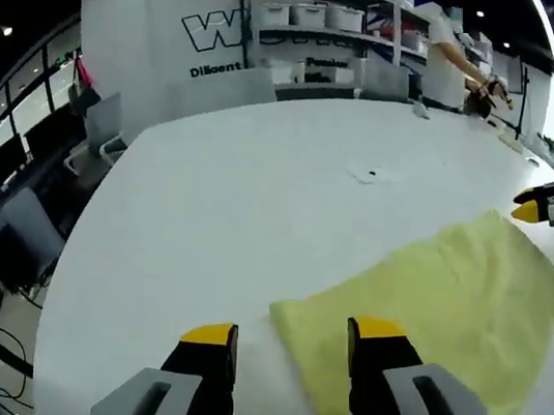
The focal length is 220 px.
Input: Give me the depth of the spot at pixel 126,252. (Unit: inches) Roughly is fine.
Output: 8 inches
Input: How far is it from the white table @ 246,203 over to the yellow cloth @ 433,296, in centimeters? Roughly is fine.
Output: 22 centimeters
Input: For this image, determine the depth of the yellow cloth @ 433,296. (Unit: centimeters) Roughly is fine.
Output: 14 centimeters
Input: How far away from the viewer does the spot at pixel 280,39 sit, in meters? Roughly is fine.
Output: 1.92 meters
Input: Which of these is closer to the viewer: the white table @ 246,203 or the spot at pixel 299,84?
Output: The white table @ 246,203
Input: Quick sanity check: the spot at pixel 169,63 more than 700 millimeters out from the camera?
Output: Yes
